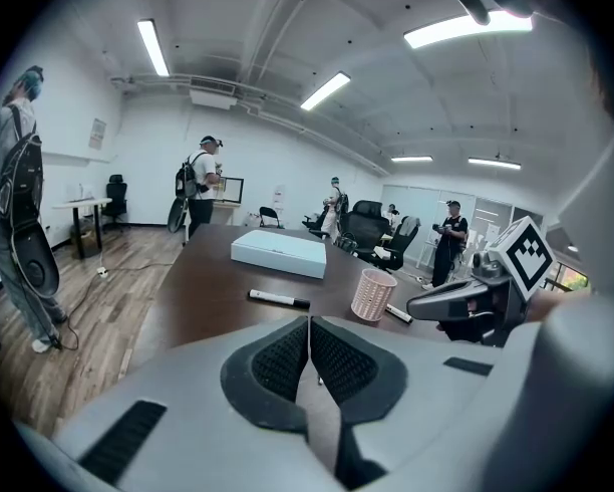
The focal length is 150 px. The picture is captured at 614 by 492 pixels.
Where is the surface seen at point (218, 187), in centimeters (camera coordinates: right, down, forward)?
(-175.3, -115.3, 262.8)

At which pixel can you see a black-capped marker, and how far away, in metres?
[278, 300], 0.329 metres

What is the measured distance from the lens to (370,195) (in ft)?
17.20

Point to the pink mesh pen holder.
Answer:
[373, 293]

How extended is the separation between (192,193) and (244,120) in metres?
2.66

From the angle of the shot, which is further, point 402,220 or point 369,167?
point 369,167

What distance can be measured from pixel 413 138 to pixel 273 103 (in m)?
3.95

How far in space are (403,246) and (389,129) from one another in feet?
12.06

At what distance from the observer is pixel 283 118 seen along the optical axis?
2849 millimetres

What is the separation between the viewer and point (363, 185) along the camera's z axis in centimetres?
496.9

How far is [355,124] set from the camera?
3.51 meters

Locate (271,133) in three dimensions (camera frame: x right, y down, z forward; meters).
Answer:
(-0.893, -2.816, 3.200)

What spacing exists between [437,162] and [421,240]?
2.62 m

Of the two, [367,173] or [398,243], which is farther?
[367,173]

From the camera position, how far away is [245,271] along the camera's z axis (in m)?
0.44

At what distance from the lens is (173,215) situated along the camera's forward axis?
1586 mm

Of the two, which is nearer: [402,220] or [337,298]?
[337,298]

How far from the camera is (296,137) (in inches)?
138.00

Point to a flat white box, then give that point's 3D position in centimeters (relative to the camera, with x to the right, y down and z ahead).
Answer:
[280,251], at (-8.8, 1.8, 49.4)

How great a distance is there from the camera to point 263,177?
3469mm
